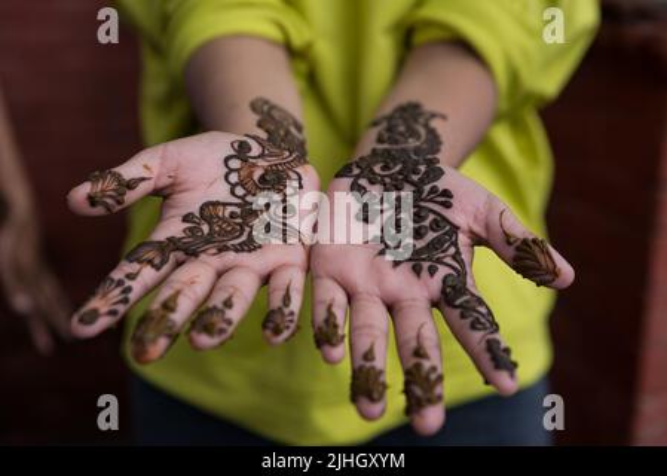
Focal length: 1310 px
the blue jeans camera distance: 107 centimetres
